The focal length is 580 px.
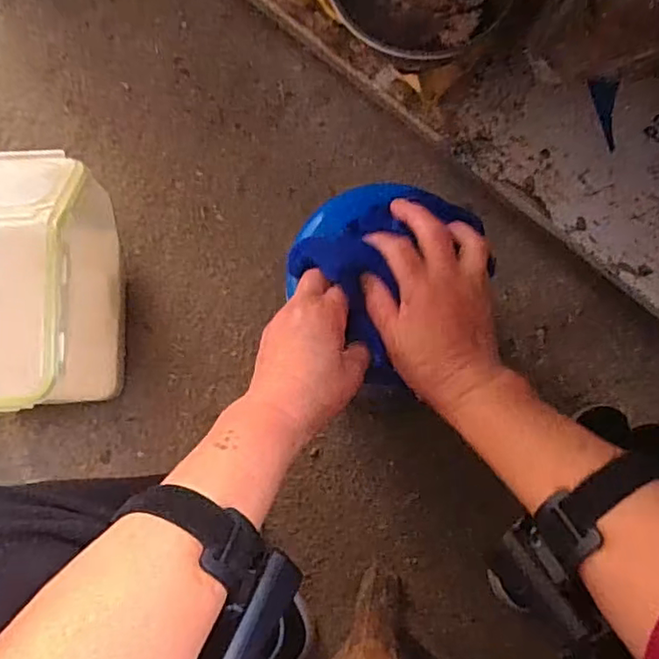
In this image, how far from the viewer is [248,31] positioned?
0.734m

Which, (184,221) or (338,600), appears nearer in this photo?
(338,600)

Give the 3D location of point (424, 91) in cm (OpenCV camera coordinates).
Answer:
(10.2, -25.4, 61.5)

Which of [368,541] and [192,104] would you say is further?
[192,104]

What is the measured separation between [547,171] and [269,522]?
0.497 m

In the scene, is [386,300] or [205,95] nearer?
[386,300]

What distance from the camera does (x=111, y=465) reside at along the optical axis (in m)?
0.681

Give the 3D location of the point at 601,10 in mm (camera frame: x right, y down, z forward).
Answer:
(276, -322, 576)

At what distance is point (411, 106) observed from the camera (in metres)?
0.631

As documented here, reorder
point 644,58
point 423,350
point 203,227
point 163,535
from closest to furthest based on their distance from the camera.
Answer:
point 163,535
point 423,350
point 644,58
point 203,227

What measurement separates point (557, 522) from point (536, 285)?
428mm

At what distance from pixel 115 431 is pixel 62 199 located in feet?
0.912

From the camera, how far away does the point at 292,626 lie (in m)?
0.616

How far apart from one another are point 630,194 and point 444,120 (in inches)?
8.43

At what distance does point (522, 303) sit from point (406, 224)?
328mm

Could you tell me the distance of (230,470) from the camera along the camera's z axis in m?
0.320

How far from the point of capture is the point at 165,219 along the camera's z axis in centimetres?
71.6

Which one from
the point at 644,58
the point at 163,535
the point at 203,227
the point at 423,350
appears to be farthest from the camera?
the point at 203,227

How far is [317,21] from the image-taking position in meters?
0.647

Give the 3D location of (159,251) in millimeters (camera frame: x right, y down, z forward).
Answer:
(-204, -94, 709)

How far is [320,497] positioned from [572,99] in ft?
1.726

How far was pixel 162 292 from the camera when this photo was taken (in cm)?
70.4

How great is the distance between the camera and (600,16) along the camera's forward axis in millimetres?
579
